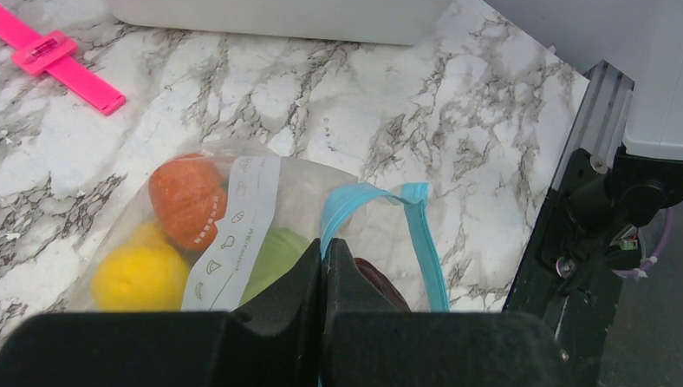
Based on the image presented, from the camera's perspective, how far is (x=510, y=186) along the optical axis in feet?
1.510

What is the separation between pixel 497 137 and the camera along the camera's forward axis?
1.596 ft

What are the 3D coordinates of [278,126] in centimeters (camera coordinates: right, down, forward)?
(-6.7, -7.1, 40.0)

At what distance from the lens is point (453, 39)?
537 millimetres

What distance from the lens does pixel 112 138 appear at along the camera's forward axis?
1.134ft

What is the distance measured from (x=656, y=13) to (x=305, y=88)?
1.043 feet

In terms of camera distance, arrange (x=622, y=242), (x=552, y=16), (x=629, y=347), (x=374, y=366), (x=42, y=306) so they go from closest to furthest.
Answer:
(x=374, y=366) → (x=42, y=306) → (x=629, y=347) → (x=622, y=242) → (x=552, y=16)

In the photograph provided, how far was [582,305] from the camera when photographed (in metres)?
0.418

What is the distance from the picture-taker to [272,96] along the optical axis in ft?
1.353

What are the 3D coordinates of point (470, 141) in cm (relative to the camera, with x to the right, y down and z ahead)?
(16.2, -6.6, 47.1)

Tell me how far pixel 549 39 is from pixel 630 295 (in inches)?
16.61

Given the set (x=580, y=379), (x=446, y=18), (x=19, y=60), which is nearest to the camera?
(x=19, y=60)

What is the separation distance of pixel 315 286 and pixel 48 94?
37.7 centimetres

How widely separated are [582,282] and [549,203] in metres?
0.101

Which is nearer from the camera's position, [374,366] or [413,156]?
[374,366]

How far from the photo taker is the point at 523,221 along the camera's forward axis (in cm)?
44.5

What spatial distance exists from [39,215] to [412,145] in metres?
0.364

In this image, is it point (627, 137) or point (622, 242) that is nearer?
point (627, 137)

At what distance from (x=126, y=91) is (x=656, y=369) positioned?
64.1cm

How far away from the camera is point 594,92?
585 millimetres

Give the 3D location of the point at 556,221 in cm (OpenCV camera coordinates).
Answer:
(26.2, 3.4, 45.0)

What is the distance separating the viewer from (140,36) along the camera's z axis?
39.5 centimetres
